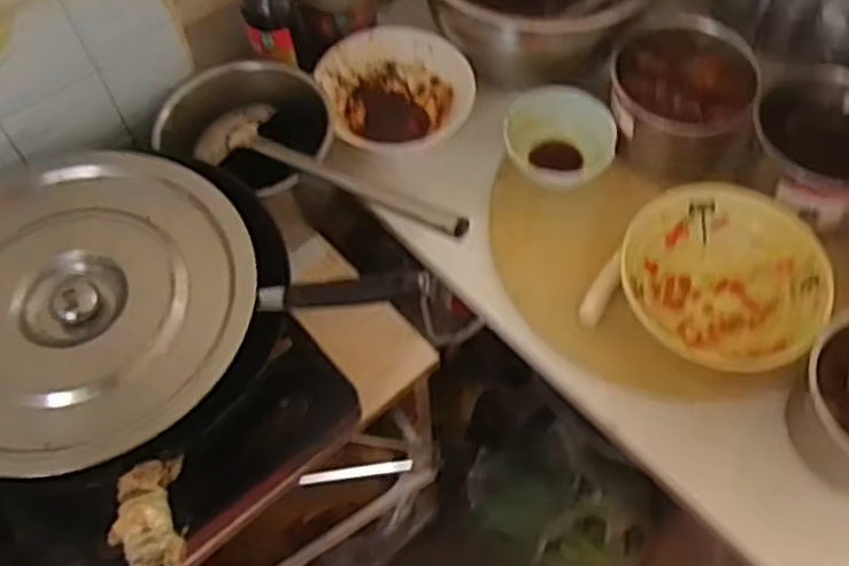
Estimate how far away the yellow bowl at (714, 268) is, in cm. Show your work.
Edge pixels: (619, 276), (834, 276)
Physical size: about 20.9 cm
Size in the image = 834 - 619 = 215 px
Focal length: about 820 px
Depth = focal length * physical size / size in the image = 820 * 20.9 / 215 = 79.7 cm
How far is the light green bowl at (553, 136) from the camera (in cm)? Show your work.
Edge pixels: (503, 137), (616, 137)
Physical size: about 12.3 cm
Size in the image = 616 - 503 = 113 px
Depth = focal length * physical size / size in the image = 820 * 12.3 / 113 = 89.3 cm
